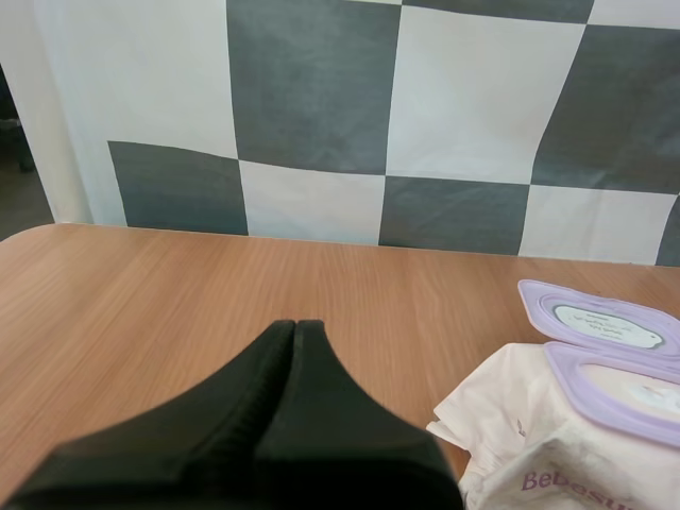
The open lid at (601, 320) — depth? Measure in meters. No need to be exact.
About 0.27 m.

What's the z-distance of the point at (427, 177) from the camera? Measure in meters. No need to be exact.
About 0.43 m.

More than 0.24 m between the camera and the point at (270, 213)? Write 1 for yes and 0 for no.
1

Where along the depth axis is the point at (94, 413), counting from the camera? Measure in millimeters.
About 255 mm.

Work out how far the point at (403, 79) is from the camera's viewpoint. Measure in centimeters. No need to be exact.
About 39 cm.

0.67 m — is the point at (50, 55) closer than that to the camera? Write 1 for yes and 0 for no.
1

